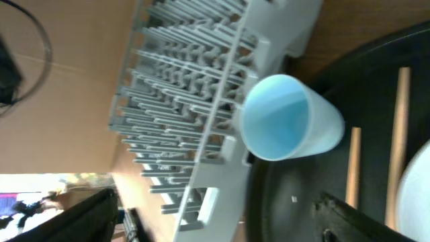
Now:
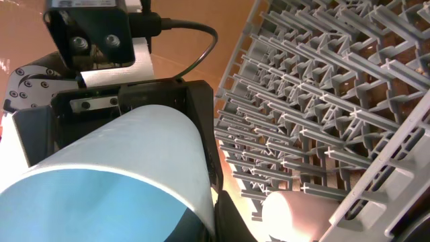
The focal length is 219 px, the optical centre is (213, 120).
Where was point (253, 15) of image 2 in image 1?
[139, 12]
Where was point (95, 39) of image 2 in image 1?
out of view
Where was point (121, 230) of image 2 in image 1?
out of view
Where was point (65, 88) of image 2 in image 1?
out of view
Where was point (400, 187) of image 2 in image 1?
[240, 119]
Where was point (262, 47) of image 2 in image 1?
[154, 42]
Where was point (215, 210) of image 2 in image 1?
on the gripper
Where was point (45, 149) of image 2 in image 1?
out of view
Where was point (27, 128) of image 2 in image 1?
out of view
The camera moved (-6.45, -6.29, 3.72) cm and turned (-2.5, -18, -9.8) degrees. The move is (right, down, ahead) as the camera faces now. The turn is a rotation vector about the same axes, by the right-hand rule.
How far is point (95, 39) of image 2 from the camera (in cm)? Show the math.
Match in image 1: out of view, so can't triangulate
Estimated depth ≈ 13.4 cm
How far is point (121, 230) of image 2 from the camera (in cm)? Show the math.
Match in image 1: out of view, so can't triangulate
Estimated depth ≈ 10.8 cm
